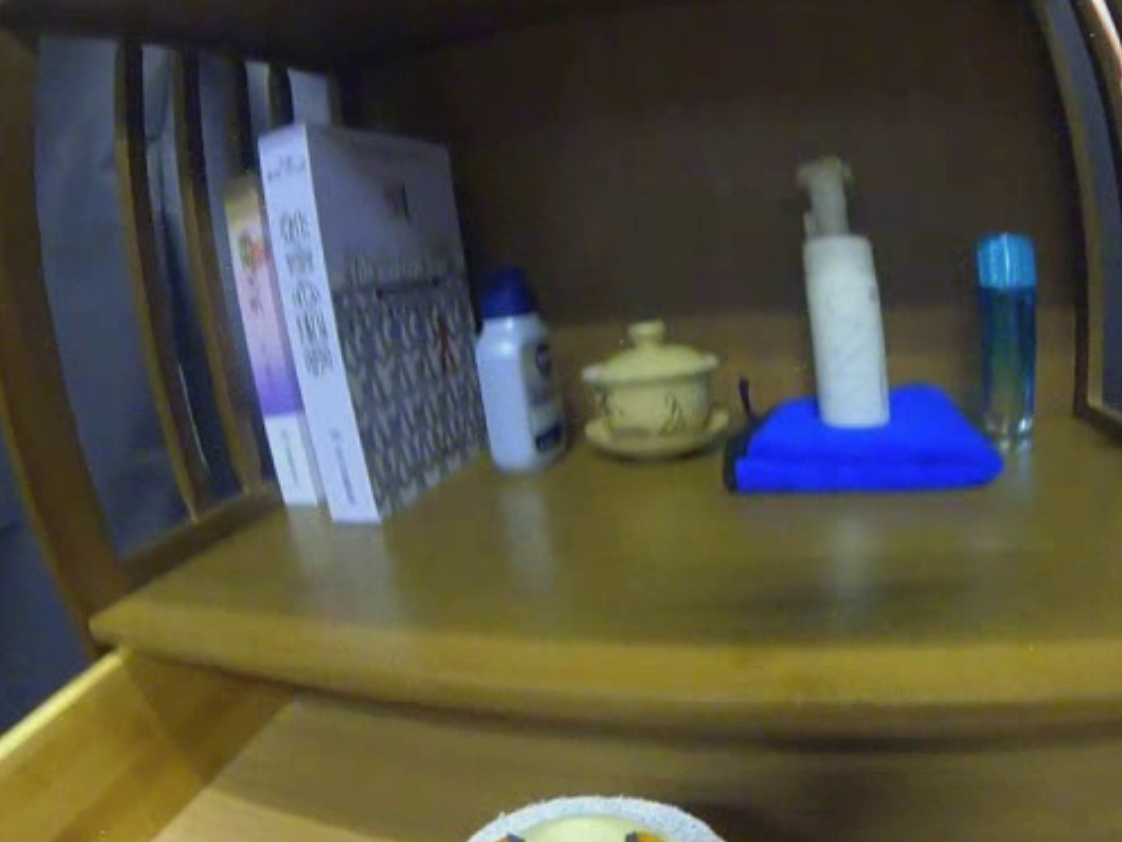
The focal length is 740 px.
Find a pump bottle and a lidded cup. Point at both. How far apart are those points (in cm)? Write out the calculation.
Pump bottle: pixel (844, 299), depth ≈ 38.3 cm
Lidded cup: pixel (652, 385), depth ≈ 39.6 cm
Offset across the image ≈ 12.7 cm
Depth offset = 39.6 - 38.3 = 1.3 cm
Total distance = √(offset across the image² + depth offset²) = √(12.7² + 1.3²) = 12.8 cm
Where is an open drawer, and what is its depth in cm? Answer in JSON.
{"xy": [164, 820], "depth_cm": 31.4}
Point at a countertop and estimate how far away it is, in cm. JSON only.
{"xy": [727, 596], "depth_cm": 26.3}
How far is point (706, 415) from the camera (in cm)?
41.9
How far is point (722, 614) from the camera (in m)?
0.250
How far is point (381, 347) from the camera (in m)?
0.385
